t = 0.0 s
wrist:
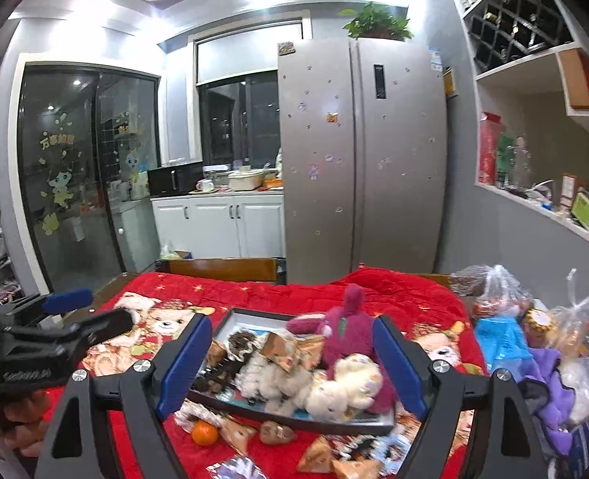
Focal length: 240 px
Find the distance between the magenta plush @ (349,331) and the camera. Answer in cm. around 31.8 cm
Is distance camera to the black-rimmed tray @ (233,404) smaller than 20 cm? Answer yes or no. no
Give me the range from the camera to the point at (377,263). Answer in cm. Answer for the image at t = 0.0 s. around 133.9 cm
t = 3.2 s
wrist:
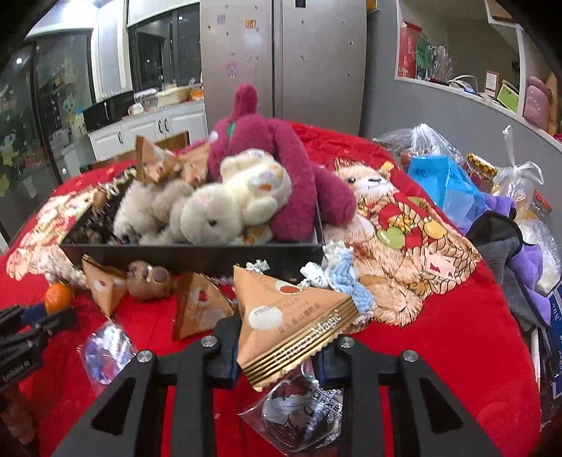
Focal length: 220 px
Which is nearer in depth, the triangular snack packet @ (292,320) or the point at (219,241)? the triangular snack packet @ (292,320)
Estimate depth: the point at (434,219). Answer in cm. around 22.3 cm
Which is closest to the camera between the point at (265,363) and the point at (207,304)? the point at (265,363)
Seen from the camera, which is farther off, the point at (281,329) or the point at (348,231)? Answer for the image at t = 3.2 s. the point at (348,231)
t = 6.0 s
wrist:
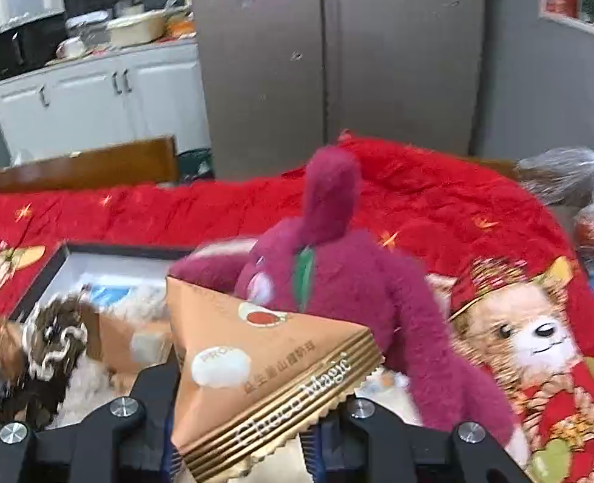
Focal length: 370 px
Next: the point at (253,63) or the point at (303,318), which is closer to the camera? the point at (303,318)
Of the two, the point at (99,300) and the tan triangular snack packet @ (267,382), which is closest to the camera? the tan triangular snack packet @ (267,382)
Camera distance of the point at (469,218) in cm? around 36.5 cm
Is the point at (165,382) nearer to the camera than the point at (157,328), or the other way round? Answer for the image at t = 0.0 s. the point at (165,382)
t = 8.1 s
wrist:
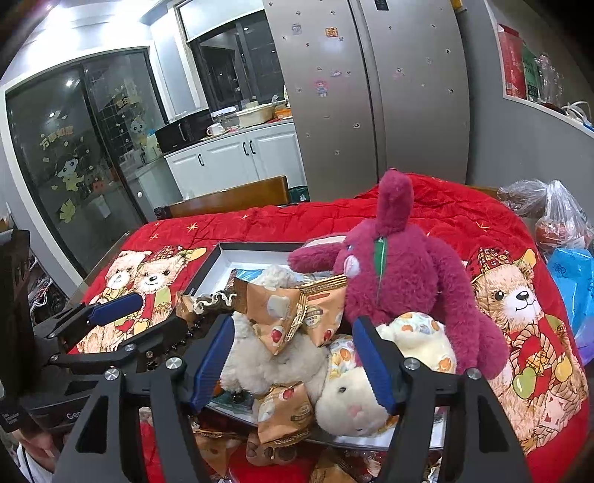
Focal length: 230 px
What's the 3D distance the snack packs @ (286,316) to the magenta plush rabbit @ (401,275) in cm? around 8.5 cm
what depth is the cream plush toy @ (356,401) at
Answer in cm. around 11.2 cm
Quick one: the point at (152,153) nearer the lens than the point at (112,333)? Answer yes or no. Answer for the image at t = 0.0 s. no
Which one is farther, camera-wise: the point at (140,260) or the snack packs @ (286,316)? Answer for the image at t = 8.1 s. the point at (140,260)
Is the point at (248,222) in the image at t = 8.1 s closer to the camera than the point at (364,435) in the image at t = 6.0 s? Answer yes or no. no
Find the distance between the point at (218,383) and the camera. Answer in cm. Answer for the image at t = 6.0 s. around 7.5 cm
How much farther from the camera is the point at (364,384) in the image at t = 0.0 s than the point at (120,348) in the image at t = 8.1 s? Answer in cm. 15.2 cm
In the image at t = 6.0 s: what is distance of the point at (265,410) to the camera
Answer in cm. around 7.4 cm
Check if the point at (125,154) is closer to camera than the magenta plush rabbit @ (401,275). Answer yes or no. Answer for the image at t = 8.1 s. no
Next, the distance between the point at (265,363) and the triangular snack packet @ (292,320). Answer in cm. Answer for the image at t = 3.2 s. around 2.0 cm
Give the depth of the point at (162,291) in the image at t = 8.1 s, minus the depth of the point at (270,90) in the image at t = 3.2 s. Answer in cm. -61.8 cm
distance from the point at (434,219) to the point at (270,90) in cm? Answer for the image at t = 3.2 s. around 110.0 cm
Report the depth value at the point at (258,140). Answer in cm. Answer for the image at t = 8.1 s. around 148.9 cm
